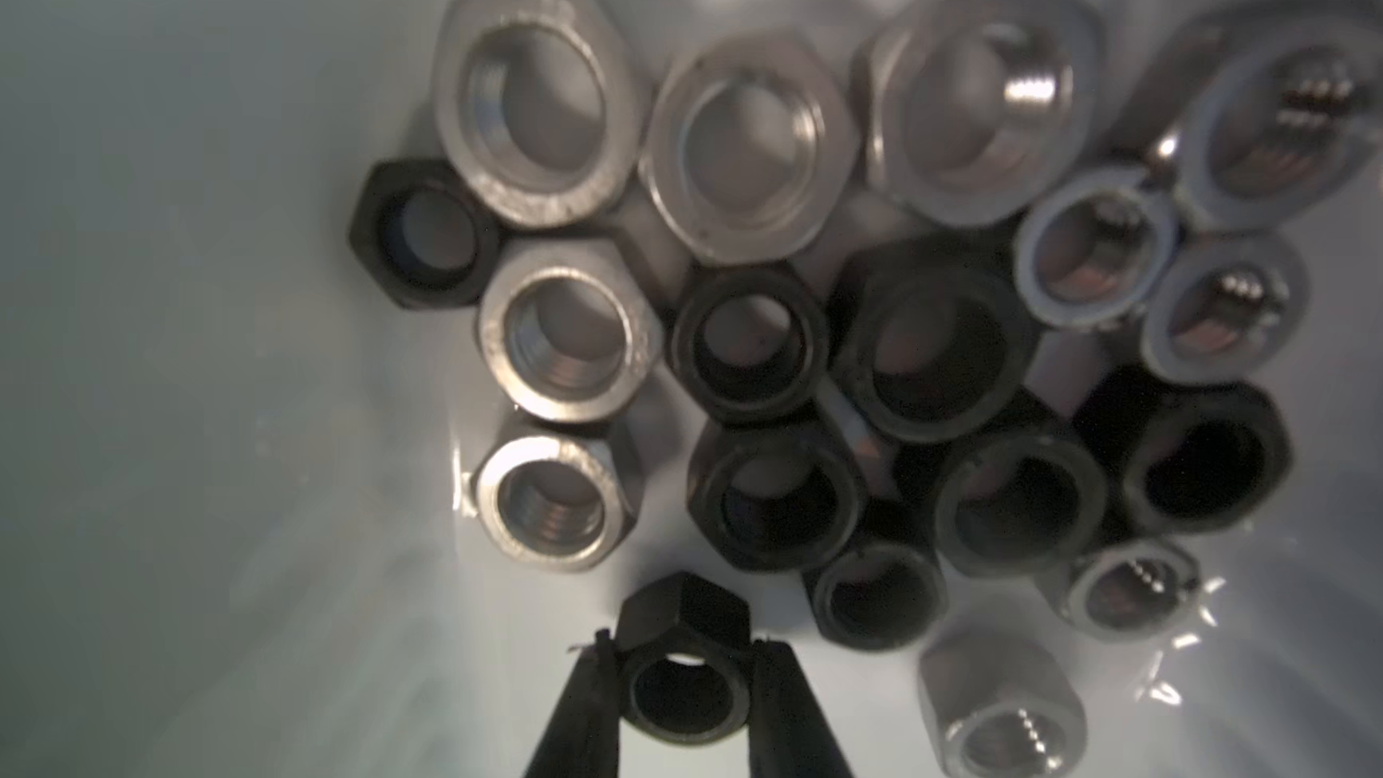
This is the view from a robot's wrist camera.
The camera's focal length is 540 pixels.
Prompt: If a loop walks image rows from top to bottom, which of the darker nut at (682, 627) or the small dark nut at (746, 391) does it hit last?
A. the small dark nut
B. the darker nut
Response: B. the darker nut

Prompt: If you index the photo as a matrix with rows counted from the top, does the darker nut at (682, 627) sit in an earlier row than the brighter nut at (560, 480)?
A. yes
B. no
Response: B. no

